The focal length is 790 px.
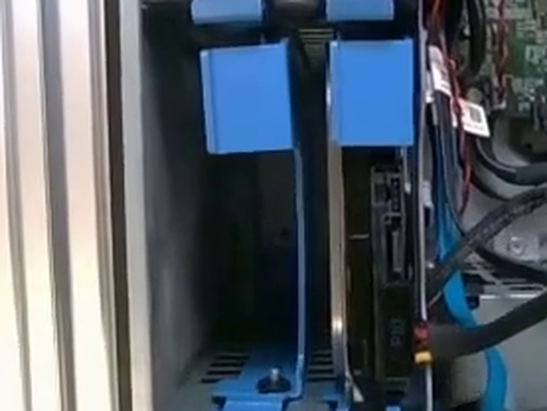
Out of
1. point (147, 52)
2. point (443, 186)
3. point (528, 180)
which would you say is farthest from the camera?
point (528, 180)

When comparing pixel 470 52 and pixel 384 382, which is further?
pixel 470 52

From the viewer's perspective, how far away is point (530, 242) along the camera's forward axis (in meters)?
0.34

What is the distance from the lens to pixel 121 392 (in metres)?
0.19

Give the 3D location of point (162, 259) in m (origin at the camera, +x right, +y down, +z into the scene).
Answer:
(-0.030, 0.015, 0.221)

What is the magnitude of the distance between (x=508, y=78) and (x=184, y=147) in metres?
0.16

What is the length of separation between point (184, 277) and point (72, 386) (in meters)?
0.14

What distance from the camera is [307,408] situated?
0.701 ft

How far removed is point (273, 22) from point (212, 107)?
2.7 cm

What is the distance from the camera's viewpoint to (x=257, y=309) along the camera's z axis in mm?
334

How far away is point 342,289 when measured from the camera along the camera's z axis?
0.670ft

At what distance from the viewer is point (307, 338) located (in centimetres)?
24.9

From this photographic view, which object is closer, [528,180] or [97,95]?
[528,180]

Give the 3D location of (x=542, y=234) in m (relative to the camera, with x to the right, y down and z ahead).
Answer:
(0.118, 0.013, 0.333)

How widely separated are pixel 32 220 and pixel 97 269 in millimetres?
37

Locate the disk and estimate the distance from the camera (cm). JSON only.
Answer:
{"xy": [382, 257], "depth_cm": 20.0}

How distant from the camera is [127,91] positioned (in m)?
0.19

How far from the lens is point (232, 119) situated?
7.73 inches
